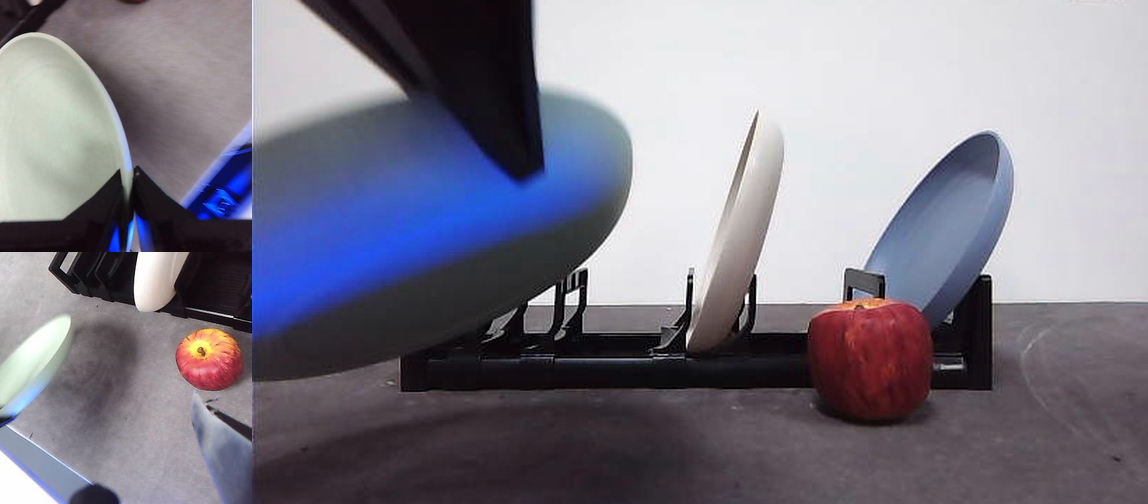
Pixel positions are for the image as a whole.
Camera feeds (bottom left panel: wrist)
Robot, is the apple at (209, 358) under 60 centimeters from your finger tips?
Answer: yes
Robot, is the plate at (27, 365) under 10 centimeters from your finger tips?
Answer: no
